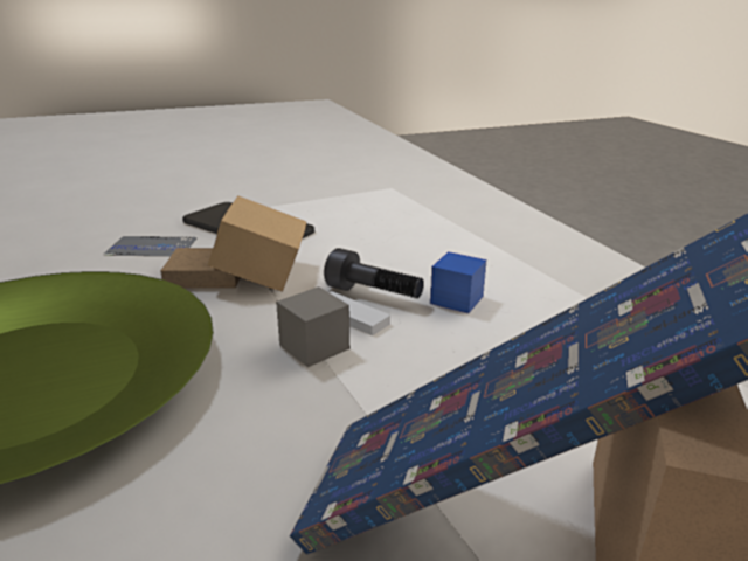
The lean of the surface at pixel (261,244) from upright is 0 deg.
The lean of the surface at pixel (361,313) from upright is 89 deg.
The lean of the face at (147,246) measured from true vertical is 90 deg.
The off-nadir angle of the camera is 64 deg.
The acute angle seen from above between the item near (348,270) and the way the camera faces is 61 deg.
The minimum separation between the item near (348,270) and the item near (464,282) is 0.5 cm.
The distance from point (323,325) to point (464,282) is 13.7 cm.
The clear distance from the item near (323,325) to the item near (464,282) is 10.0 cm.
